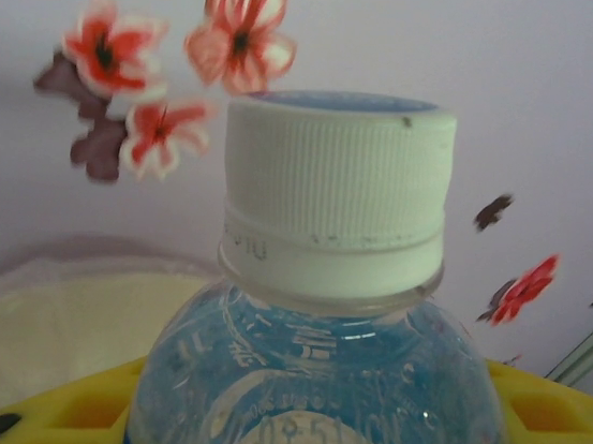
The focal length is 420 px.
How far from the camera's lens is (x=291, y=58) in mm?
233

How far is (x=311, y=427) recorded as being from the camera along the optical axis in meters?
0.061

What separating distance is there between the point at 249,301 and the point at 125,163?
0.193m

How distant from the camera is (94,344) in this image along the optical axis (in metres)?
0.239

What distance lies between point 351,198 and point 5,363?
21.8 cm

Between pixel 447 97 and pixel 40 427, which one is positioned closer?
pixel 40 427

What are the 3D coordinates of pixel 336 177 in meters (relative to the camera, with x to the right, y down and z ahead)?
(0.006, -0.006, 0.059)

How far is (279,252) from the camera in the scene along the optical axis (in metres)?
0.066

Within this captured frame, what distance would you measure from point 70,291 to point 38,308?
0.015 metres

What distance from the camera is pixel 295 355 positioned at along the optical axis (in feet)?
0.224

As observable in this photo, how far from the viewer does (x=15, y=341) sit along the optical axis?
0.203 metres

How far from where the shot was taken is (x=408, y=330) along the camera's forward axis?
72mm

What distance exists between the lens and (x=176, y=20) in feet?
0.667

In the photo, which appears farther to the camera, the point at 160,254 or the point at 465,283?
the point at 465,283

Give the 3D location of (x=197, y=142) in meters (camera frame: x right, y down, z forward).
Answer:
(-0.057, -0.047, 0.247)

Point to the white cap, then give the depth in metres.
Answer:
(338, 189), 0.060 metres

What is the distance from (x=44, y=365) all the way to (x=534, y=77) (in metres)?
0.361

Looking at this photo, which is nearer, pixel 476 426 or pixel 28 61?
pixel 476 426
